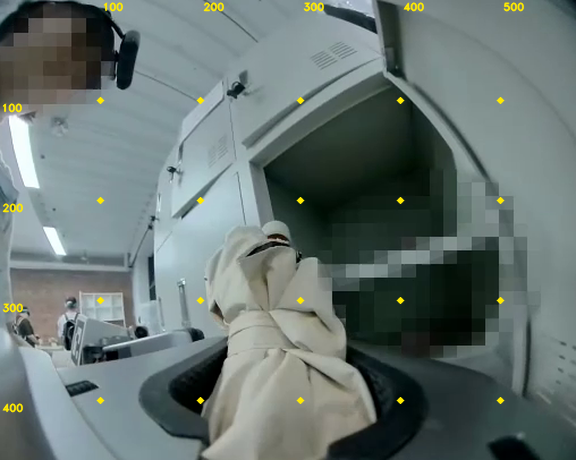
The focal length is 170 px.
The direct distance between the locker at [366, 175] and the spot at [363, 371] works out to 43.8 centimeters.
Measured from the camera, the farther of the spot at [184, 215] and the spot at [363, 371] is the spot at [184, 215].
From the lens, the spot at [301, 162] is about 30.9 centimeters away.
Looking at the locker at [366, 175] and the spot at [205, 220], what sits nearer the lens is the spot at [205, 220].
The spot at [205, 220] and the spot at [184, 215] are 12.4 centimeters apart.
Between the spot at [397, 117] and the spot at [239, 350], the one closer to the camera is the spot at [239, 350].
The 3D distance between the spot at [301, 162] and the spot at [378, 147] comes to 16.5 centimeters.
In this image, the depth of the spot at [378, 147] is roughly 31.6 centimeters.
